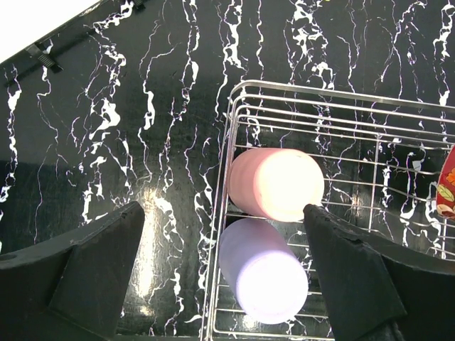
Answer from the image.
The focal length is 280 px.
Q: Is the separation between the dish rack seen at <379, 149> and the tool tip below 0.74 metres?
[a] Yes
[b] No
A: a
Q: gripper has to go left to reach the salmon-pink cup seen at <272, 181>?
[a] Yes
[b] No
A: b
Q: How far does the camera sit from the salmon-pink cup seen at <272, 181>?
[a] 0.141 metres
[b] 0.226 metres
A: b
